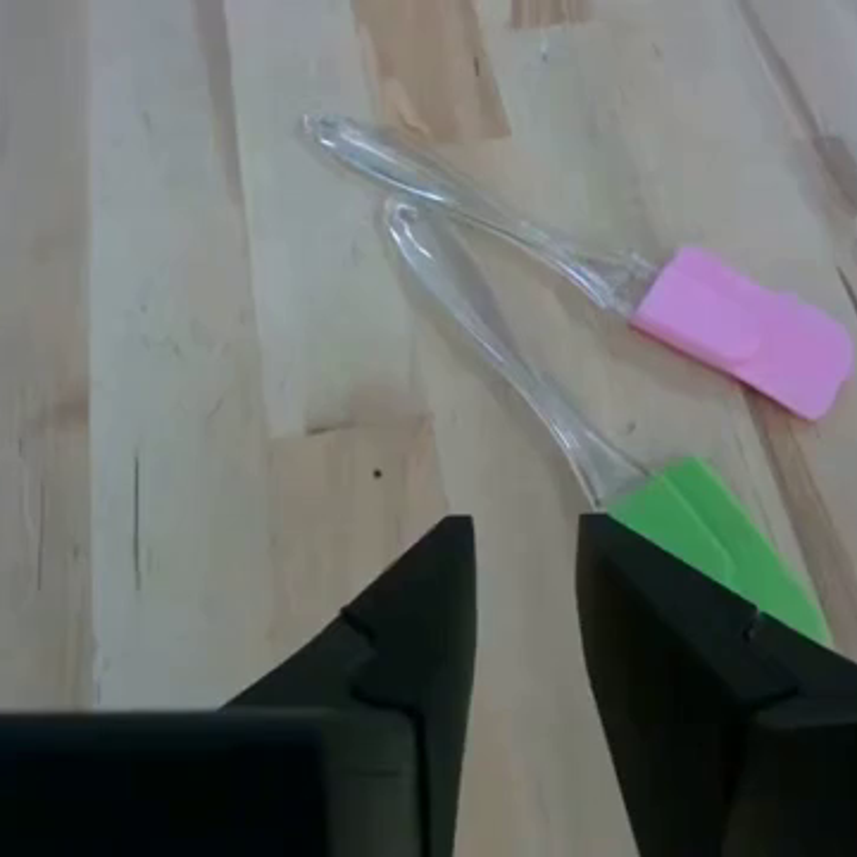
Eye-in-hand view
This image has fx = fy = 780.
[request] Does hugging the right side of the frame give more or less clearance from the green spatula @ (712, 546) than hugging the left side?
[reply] Less
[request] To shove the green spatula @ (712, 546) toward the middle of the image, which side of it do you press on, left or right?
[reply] Right
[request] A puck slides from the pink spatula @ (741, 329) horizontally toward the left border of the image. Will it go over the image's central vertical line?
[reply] Yes
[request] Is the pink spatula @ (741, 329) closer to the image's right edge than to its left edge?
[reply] Yes
